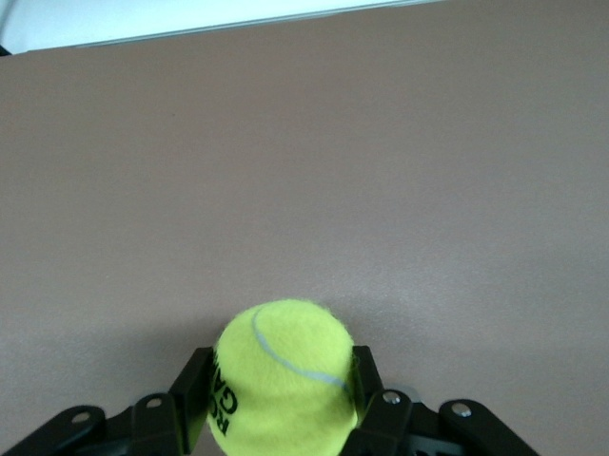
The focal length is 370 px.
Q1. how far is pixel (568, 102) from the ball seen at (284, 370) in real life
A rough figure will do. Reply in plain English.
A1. A straight line from the ball seen at (284, 370) to pixel (568, 102) would be 0.23 m long.

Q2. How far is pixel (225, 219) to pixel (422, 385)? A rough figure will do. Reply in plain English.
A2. The segment joining pixel (225, 219) and pixel (422, 385) has a length of 0.13 m.

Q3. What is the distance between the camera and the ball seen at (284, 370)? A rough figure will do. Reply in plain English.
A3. The ball seen at (284, 370) is at a depth of 0.13 m.

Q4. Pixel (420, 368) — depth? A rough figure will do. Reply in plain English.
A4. In this image, the depth of pixel (420, 368) is roughly 0.18 m.

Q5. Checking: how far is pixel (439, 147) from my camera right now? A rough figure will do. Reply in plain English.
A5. The z-distance from the camera to pixel (439, 147) is 0.22 m.

